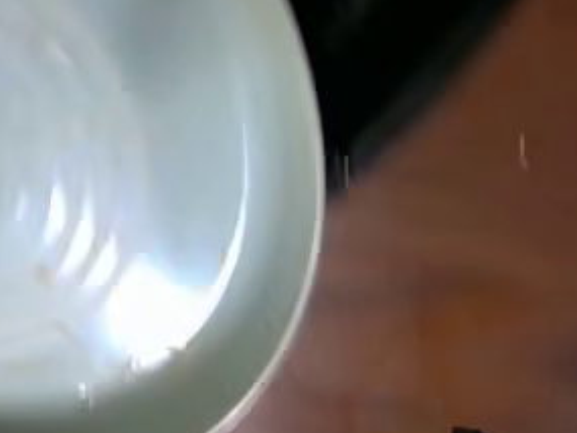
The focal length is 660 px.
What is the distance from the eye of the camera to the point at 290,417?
0.757 feet

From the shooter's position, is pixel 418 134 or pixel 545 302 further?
pixel 545 302

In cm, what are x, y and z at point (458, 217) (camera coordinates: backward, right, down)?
(-18.2, 4.4, 0.1)

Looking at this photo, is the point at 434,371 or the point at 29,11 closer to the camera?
the point at 29,11

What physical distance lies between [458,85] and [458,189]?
29 millimetres

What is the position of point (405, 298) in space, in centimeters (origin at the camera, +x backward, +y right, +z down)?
(-20.0, 3.3, 2.4)

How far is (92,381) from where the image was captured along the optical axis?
17.2 cm

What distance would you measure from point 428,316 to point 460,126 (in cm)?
6.4

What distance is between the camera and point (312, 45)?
14.7cm

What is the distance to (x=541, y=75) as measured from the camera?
159 mm

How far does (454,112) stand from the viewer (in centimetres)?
16.3

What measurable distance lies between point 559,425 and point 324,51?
166 mm

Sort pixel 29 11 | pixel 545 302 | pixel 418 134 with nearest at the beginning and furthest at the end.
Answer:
pixel 29 11
pixel 418 134
pixel 545 302

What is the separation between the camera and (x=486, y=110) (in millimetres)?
164

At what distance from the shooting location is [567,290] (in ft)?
0.661

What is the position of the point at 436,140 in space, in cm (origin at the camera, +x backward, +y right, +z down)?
(-16.7, 3.5, -1.8)

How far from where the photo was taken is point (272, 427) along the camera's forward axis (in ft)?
0.769

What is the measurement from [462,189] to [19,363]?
0.128 metres

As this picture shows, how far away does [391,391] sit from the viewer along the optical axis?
0.736 feet

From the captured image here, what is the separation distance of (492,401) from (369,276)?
0.244ft

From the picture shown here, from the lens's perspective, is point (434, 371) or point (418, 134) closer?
point (418, 134)

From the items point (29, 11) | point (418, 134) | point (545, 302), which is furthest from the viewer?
point (545, 302)

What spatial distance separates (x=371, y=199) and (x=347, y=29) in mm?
47
